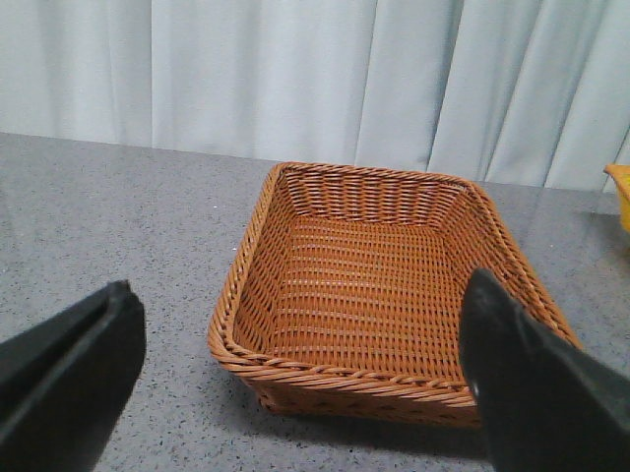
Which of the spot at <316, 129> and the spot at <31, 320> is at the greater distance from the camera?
the spot at <316, 129>

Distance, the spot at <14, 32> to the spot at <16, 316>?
about 484 millimetres

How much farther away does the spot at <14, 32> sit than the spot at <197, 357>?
about 315 millimetres

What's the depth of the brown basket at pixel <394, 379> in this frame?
about 279 millimetres

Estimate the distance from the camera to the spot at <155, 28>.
about 672 millimetres

